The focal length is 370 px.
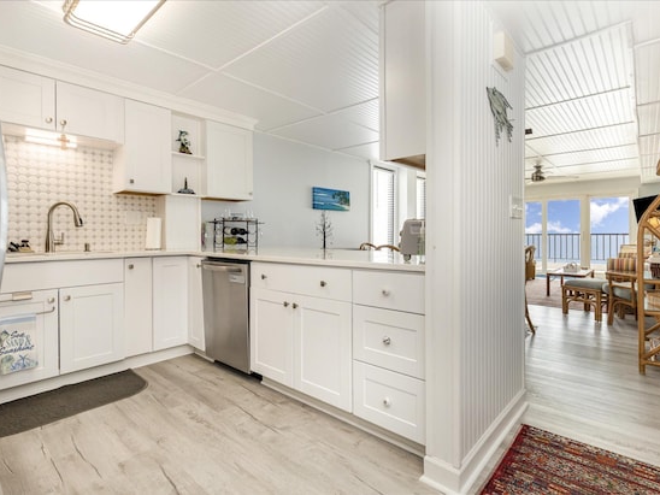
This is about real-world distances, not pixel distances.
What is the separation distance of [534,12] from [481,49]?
2.26 feet

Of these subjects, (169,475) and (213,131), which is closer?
(169,475)

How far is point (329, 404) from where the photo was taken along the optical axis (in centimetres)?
210

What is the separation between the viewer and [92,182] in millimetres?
3274

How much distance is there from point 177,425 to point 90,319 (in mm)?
1209

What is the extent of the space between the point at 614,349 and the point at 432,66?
323cm

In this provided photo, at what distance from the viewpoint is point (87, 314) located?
2.76 metres

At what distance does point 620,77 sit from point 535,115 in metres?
0.97

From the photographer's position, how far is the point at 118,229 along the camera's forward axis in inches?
135

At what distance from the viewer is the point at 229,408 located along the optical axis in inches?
89.6

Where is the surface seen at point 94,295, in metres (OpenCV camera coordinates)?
(-1.70, 0.35, 2.78)

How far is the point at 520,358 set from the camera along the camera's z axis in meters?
2.19

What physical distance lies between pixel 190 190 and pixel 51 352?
1.69 m

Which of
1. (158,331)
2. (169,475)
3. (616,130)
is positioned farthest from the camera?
(616,130)

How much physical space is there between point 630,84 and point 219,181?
150 inches

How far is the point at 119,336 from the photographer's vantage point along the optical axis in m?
2.90

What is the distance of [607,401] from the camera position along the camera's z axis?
7.30ft

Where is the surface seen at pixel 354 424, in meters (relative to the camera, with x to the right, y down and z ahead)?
(0.14, 0.97, 2.03)

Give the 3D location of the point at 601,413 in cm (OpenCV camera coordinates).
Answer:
(159, 97, 208)

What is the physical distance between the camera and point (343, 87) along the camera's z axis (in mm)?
3150

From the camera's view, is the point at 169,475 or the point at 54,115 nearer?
the point at 169,475

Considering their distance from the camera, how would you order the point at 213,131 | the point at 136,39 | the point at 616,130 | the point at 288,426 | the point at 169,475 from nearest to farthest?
the point at 169,475 → the point at 288,426 → the point at 136,39 → the point at 213,131 → the point at 616,130
